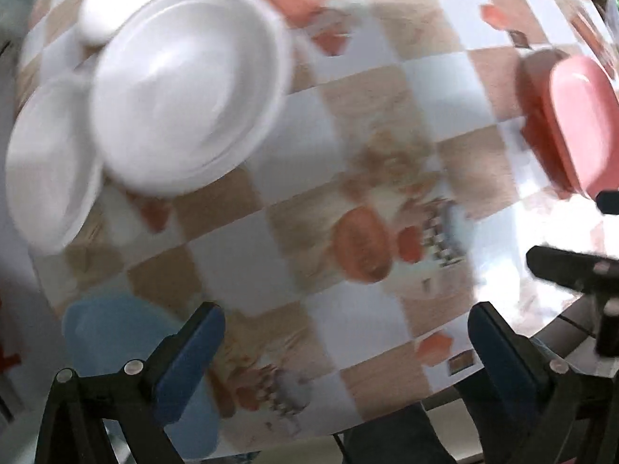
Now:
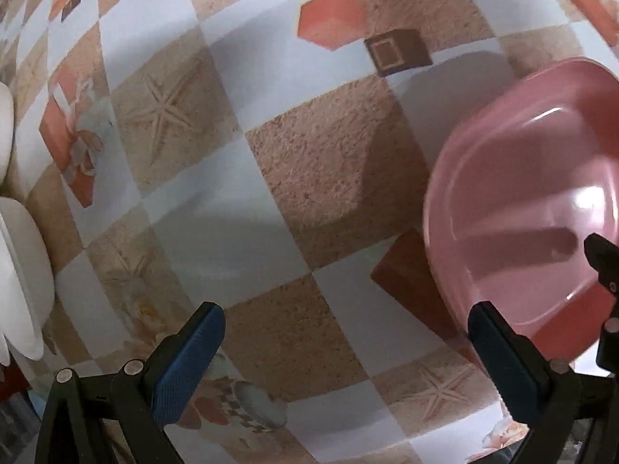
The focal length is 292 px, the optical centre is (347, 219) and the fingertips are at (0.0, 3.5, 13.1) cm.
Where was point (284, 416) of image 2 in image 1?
[471, 239]
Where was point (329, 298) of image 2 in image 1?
[504, 139]
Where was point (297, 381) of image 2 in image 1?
[485, 198]
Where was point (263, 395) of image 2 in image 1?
[462, 214]
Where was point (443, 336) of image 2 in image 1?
[549, 176]
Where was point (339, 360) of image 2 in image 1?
[507, 182]
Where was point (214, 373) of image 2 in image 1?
[429, 195]
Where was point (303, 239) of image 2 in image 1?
[493, 105]
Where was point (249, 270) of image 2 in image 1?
[469, 115]
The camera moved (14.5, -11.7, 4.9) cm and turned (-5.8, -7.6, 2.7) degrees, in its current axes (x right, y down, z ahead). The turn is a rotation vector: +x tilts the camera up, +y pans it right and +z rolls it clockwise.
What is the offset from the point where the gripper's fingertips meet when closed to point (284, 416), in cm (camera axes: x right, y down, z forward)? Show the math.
In image 1: (471, 239)
Lens distortion: too large to triangulate
Depth by eye ≈ 12.9 cm
Right of the camera ≈ -3.5 cm
Down from the camera ≈ 10.7 cm
From the fingertips = (right, down, depth) − fingertips = (-3.5, 10.7, 12.9) − (0.0, 3.5, 13.1) = (-3.5, 7.2, -0.2) cm
Would the fingertips close on that exact spot? no
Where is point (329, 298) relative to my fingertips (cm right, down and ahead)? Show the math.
In image 1: (504, 139)
Lens distortion: too large to triangulate
Depth by eye ≈ 11.6 cm
Right of the camera = (x − centre x) × depth / focal length = (329 − 347) × 11.6 / 292 = -0.7 cm
Down from the camera = (y − centre y) × depth / focal length = (298 − 219) × 11.6 / 292 = 3.1 cm
From the fingertips = (right, down, depth) − fingertips = (-0.7, 3.1, 11.6) − (0.0, 3.5, 13.1) = (-0.7, -0.4, -1.5) cm
Would the fingertips close on that exact spot? yes
